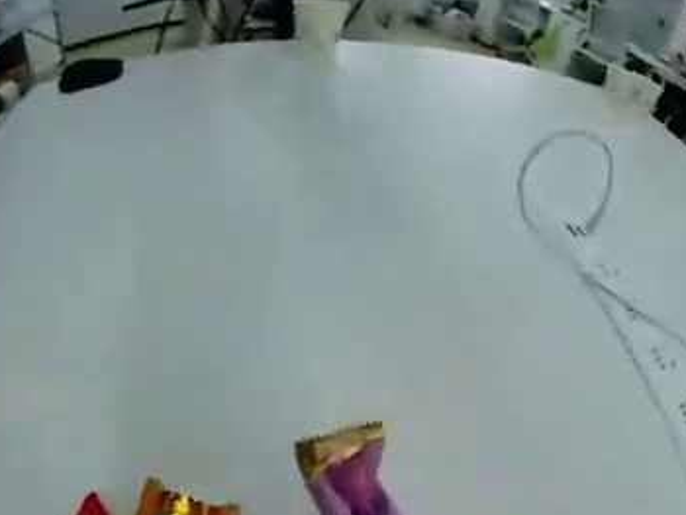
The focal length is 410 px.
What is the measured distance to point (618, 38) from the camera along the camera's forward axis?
2.504m

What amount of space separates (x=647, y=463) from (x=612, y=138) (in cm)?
50.6

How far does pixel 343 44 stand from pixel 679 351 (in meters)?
0.603

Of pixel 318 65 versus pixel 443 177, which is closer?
pixel 443 177

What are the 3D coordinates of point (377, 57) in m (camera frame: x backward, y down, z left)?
(-0.563, -0.299, -0.047)

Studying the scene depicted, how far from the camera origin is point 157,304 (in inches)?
8.36

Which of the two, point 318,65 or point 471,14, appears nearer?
point 318,65

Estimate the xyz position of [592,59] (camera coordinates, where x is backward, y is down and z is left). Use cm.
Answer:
(-273.1, -177.3, -199.8)

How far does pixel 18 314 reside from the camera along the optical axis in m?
0.199

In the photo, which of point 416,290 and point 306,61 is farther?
point 306,61

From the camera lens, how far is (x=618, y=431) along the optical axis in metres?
0.179

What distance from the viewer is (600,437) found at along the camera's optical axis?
17.6 centimetres

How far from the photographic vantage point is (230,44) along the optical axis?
58.2 centimetres

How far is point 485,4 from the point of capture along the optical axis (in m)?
3.747

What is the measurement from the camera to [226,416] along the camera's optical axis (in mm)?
171

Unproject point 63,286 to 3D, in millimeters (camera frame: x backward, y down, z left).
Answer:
(-216, 9, 173)

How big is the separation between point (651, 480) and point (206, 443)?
0.773 feet

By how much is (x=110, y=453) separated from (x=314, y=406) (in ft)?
0.324

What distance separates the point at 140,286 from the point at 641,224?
1.430 ft

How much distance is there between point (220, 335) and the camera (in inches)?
7.93

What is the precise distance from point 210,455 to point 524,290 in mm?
206

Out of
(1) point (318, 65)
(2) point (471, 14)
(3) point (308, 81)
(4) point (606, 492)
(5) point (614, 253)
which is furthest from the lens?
(2) point (471, 14)

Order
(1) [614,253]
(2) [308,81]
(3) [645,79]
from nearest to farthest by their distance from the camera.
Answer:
(1) [614,253] → (2) [308,81] → (3) [645,79]
